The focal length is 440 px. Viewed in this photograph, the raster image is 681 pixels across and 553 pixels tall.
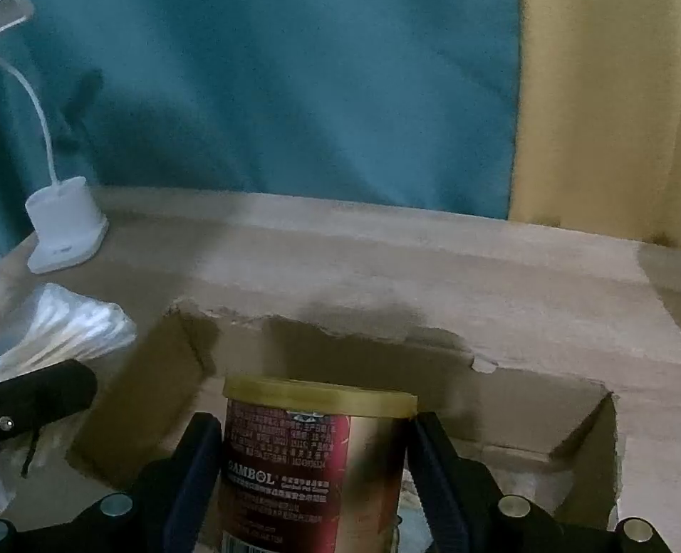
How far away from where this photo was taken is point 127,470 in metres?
0.224

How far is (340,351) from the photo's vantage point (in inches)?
9.13

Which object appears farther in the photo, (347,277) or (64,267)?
(64,267)

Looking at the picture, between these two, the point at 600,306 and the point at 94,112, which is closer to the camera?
the point at 600,306

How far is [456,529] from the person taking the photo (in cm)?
7.4

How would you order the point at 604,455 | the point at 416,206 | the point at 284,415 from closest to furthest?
the point at 284,415
the point at 604,455
the point at 416,206

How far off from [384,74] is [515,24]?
0.422ft

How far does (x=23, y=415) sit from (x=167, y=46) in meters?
0.418

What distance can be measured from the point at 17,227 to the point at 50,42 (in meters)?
0.275

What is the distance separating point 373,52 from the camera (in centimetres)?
35.6

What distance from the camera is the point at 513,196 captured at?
1.356ft

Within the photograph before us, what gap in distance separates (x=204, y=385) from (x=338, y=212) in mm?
250

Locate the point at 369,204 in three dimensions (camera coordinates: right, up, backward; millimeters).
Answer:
(32, 79, -477)

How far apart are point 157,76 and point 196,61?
58 mm

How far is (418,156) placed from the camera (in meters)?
0.422

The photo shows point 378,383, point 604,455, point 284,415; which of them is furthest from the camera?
point 378,383

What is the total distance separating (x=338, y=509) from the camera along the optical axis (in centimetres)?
9.5

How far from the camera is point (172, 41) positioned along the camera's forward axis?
39.2cm

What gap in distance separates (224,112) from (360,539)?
0.450 metres

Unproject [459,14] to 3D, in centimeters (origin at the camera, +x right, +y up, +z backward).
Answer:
(10.1, 21.8, -30.9)

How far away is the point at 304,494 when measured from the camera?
0.311 ft

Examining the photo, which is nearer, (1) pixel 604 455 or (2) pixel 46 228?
(1) pixel 604 455

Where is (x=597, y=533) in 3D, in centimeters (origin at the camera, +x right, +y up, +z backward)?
(5.5, -5.2, -6.9)
